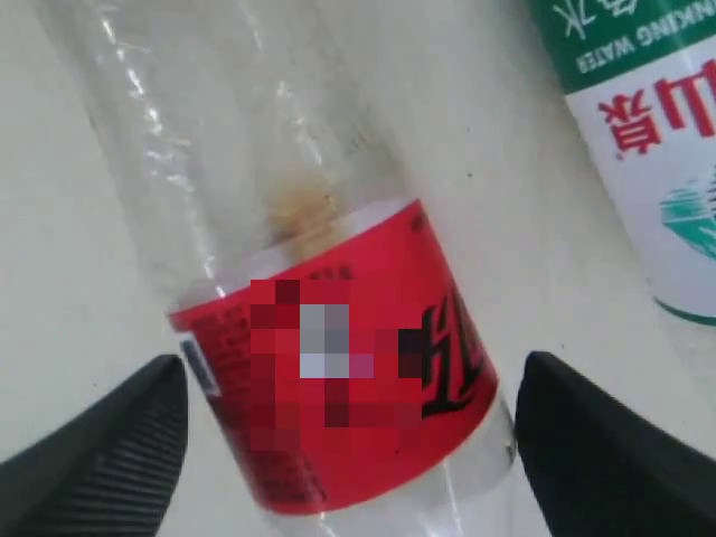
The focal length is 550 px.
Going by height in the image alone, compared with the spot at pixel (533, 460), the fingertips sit higher.
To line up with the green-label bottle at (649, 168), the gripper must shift right.
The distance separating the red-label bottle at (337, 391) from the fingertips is 2.2 cm.
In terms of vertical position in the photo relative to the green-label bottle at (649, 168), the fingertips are further down.
